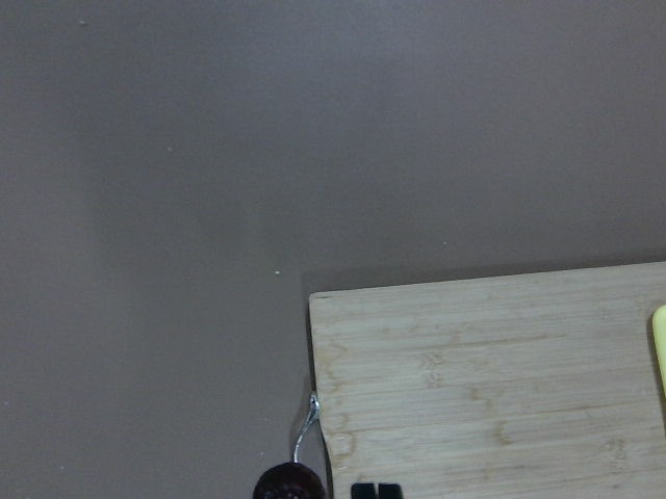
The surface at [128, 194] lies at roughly 30.4 cm from the camera.
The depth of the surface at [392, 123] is 31.2 cm.
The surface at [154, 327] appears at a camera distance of 30.7 cm.
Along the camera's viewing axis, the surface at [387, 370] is 30.2 cm out.
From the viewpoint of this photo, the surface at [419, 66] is 31.2 cm away.
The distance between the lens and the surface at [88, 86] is 30.2 cm.
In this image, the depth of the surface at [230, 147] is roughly 30.7 cm.
